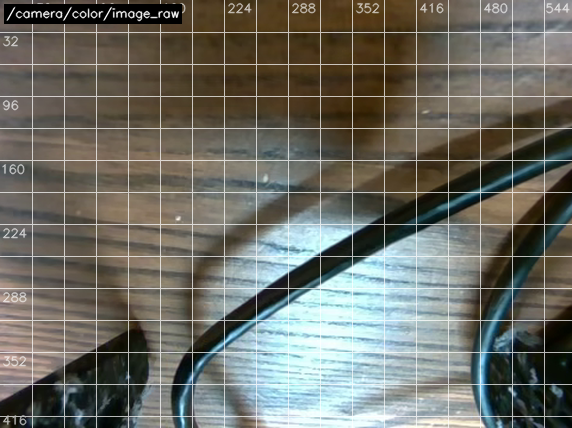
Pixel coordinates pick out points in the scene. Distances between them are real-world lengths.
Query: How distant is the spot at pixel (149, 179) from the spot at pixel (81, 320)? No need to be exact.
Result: 5 cm
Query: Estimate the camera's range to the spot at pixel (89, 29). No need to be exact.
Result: 6 cm
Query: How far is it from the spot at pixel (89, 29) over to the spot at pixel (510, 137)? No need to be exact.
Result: 7 cm
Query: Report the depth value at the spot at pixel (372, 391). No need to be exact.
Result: 11 cm
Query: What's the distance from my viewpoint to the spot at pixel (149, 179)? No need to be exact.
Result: 7 cm
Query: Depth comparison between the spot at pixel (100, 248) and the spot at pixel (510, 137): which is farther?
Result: The spot at pixel (100, 248)
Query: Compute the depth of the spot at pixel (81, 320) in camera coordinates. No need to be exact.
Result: 10 cm
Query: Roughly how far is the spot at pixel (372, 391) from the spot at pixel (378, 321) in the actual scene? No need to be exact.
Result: 3 cm
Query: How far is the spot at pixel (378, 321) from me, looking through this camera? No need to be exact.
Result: 9 cm
